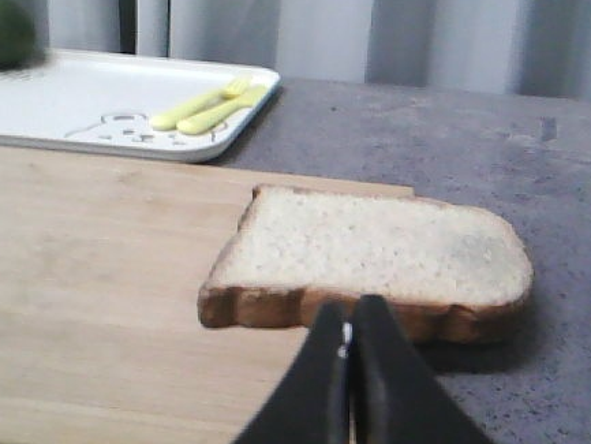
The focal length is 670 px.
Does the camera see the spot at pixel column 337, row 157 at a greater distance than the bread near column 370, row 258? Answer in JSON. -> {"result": true}
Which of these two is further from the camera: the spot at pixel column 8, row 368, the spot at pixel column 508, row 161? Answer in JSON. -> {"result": "spot at pixel column 508, row 161"}
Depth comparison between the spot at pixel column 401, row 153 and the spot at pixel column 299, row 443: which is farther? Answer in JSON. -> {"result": "spot at pixel column 401, row 153"}
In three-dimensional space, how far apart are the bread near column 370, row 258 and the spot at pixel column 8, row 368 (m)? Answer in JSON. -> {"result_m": 0.148}
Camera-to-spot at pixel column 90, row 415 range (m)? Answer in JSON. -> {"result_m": 0.235}
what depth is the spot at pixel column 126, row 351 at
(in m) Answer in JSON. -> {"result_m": 0.265}
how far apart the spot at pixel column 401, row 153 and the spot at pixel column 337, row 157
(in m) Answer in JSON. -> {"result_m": 0.053}
